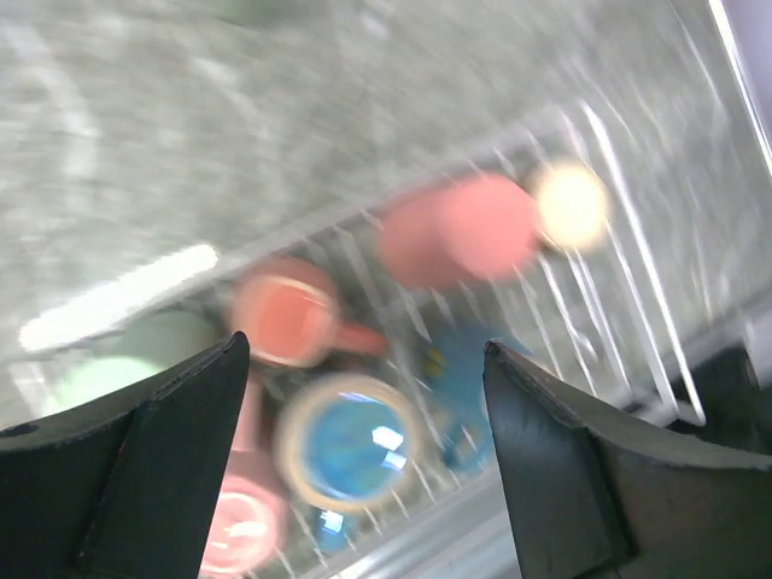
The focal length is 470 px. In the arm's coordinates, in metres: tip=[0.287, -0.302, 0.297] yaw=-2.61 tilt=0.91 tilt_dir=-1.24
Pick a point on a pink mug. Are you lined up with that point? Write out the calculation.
Pink mug: at (285, 310)
Spot straight below the gripper: (318, 322)
Error right in the image ≈ -0.019 m
Error up in the image ≈ 0.007 m
Image right, in the arm's axes = (cos(yaw), sin(yaw)) = (cos(-2.61), sin(-2.61)) = (-0.862, -0.507)
Image up, in the arm's axes = (-sin(yaw), cos(yaw)) = (0.507, -0.862)
Move = error right × image right + error up × image up = -0.019 × (-0.862, -0.507) + 0.007 × (0.507, -0.862) = (0.020, 0.004) m
New position = tip + move = (0.287, -0.302) + (0.020, 0.004) = (0.307, -0.298) m
Distance to move = √(0.020² + 0.004²) = 0.02040 m
Lined up (within 0.02 m)? 0.02040 ≥ 0.02, so no
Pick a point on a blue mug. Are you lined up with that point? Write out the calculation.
Blue mug: at (454, 361)
Spot straight below the gripper: (318, 322)
Error right in the image ≈ 0.104 m
Error up in the image ≈ -0.032 m
Image right, in the arm's axes = (cos(yaw), sin(yaw)) = (cos(-2.61), sin(-2.61)) = (-0.862, -0.507)
Image up, in the arm's axes = (-sin(yaw), cos(yaw)) = (0.507, -0.862)
Move = error right × image right + error up × image up = 0.104 × (-0.862, -0.507) + (-0.032) × (0.507, -0.862) = (-0.106, -0.025) m
New position = tip + move = (0.287, -0.302) + (-0.106, -0.025) = (0.181, -0.327) m
Distance to move = √((-0.106)² + (-0.025)²) = 0.109 m
Lined up (within 0.02 m)? 0.109 ≥ 0.02, so no
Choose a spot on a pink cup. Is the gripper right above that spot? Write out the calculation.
Pink cup: at (247, 530)
Spot straight below the gripper: (318, 322)
Error right in the image ≈ -0.040 m
Error up in the image ≈ -0.119 m
Image right, in the arm's axes = (cos(yaw), sin(yaw)) = (cos(-2.61), sin(-2.61)) = (-0.862, -0.507)
Image up, in the arm's axes = (-sin(yaw), cos(yaw)) = (0.507, -0.862)
Move = error right × image right + error up × image up = -0.040 × (-0.862, -0.507) + (-0.119) × (0.507, -0.862) = (-0.026, 0.123) m
New position = tip + move = (0.287, -0.302) + (-0.026, 0.123) = (0.261, -0.179) m
Distance to move = √((-0.026)² + 0.123²) = 0.126 m
Lined up (within 0.02 m)? 0.126 ≥ 0.02, so no
